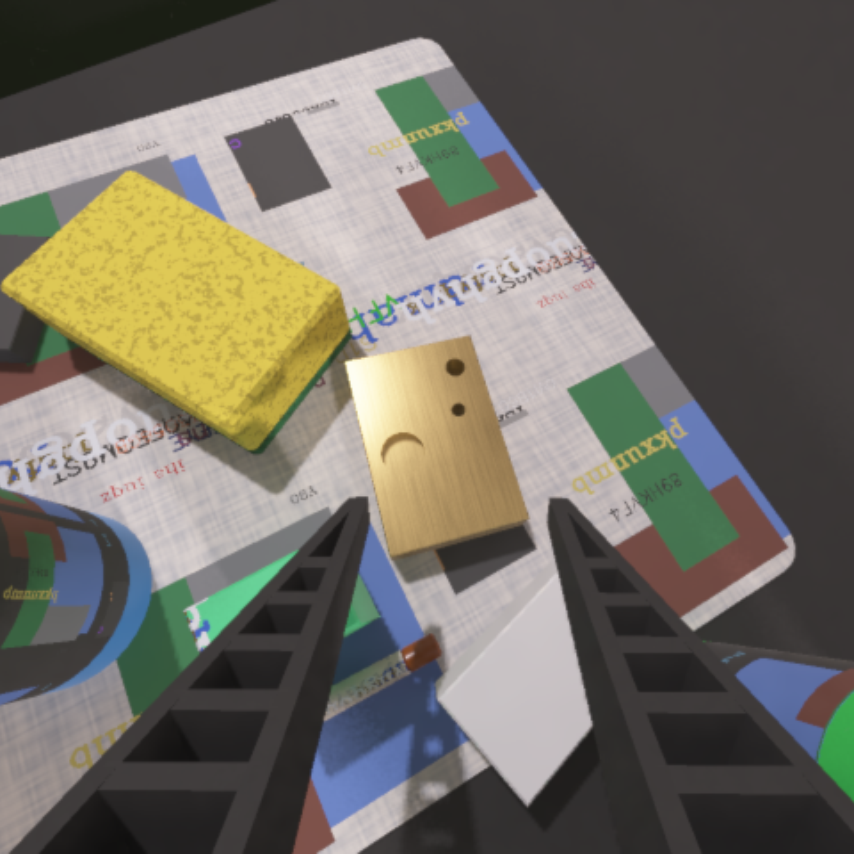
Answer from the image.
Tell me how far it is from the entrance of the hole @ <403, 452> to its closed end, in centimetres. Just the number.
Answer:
0.4
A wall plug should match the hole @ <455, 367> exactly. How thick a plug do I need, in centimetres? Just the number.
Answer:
0.8
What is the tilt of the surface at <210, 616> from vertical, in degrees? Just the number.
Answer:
90
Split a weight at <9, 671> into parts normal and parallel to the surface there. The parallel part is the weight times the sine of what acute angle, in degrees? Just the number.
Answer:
90
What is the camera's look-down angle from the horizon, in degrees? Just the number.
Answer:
71
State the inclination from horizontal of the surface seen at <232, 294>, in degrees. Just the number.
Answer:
0
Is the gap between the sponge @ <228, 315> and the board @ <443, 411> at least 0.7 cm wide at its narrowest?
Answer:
Yes
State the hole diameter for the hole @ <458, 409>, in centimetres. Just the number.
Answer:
0.6
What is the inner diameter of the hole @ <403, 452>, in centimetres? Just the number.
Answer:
1.6
